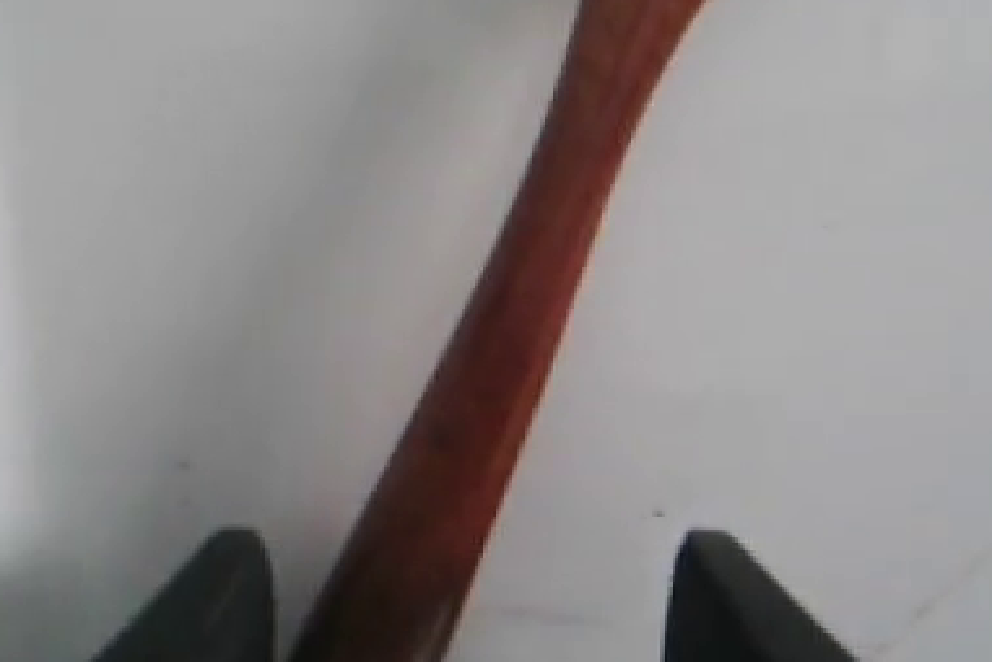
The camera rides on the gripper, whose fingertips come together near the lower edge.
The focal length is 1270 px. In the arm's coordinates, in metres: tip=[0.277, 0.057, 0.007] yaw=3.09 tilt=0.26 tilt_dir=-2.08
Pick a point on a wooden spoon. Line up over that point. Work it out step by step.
Wooden spoon: pixel (518, 354)
Spot straight below the gripper: (458, 570)
Error right in the picture ≈ 0.003 m
Error up in the picture ≈ 0.026 m
Picture right, in the arm's axes = (cos(yaw), sin(yaw)) = (cos(3.09), sin(3.09)) = (-0.999, 0.052)
Picture up, in the arm's axes = (-sin(yaw), cos(yaw)) = (-0.052, -0.999)
Move = error right × picture right + error up × picture up = 0.003 × (-0.999, 0.052) + 0.026 × (-0.052, -0.999) = (-0.004, -0.026) m
Goal = tip + move = (0.277, 0.057) + (-0.004, -0.026) = (0.273, 0.031) m
Distance to move = √((-0.004)² + (-0.026)²) = 0.026 m
Already lined up (within 0.02 m)? 0.026 ≥ 0.02, so no
